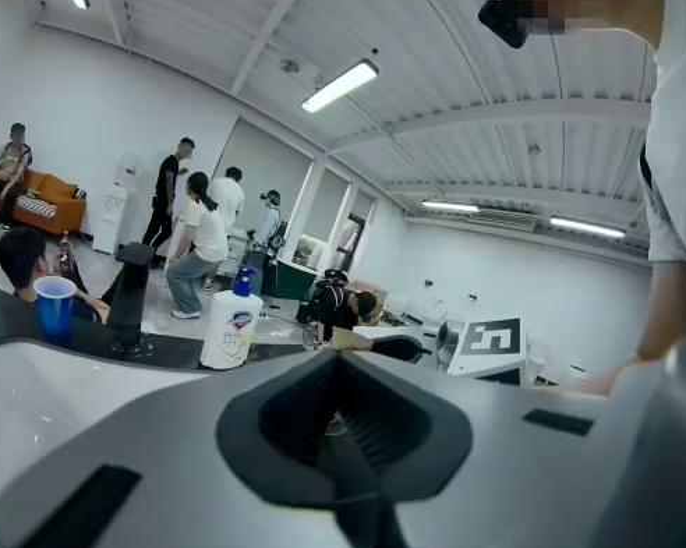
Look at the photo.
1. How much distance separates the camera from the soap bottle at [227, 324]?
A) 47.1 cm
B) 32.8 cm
B
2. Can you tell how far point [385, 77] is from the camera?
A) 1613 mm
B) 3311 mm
A
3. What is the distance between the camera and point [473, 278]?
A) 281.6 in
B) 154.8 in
B
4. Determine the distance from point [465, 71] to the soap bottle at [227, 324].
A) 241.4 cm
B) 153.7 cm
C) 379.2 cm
A
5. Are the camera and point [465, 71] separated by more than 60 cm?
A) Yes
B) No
A
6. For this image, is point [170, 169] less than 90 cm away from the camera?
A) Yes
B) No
B
